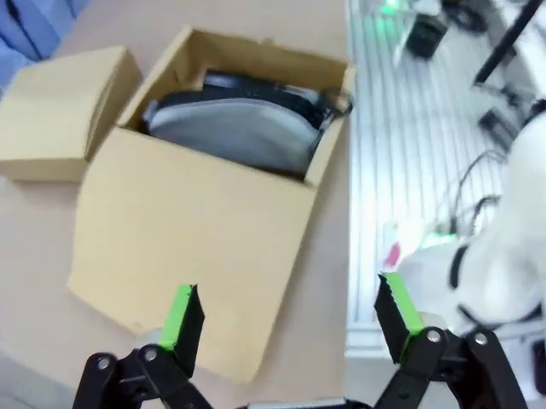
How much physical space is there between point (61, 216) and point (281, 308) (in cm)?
33.5

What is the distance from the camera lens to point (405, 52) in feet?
2.090

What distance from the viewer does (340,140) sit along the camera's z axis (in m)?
0.401

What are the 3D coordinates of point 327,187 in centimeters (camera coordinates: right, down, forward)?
(6.8, -2.8, 38.4)

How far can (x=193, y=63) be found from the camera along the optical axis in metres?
0.417

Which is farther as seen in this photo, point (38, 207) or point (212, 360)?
point (38, 207)

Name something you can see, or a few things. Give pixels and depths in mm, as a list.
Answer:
- pouch (229, 131): 331 mm

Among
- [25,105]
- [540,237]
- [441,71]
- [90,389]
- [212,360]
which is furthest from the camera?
[441,71]

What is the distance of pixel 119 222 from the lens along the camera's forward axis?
0.960ft

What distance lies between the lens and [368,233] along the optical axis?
20.21 inches

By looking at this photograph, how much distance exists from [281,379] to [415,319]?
10.80 inches

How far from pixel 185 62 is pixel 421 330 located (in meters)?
0.435

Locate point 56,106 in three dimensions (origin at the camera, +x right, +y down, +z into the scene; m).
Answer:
(-0.292, -0.139, 0.330)

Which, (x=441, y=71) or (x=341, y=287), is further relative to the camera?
(x=441, y=71)

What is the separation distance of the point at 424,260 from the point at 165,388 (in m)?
0.407

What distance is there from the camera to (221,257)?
0.277 metres

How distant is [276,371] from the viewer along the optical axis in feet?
1.061

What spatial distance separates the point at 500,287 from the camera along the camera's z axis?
0.225m
